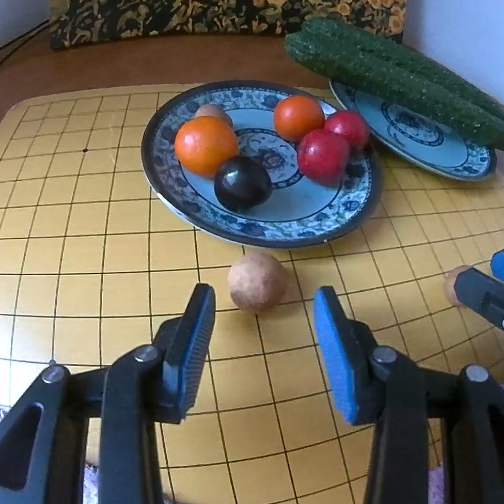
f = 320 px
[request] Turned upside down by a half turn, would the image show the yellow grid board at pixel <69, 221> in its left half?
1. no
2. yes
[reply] 1. no
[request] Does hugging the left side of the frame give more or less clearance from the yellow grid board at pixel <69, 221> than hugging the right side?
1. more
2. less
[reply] 2. less
